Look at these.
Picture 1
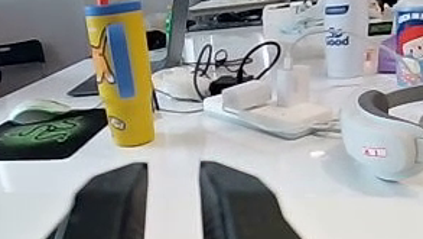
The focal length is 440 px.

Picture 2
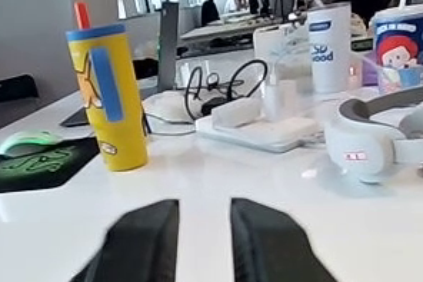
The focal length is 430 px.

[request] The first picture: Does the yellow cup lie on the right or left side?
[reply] Left.
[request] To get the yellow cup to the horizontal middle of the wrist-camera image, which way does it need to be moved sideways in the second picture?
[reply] Right.
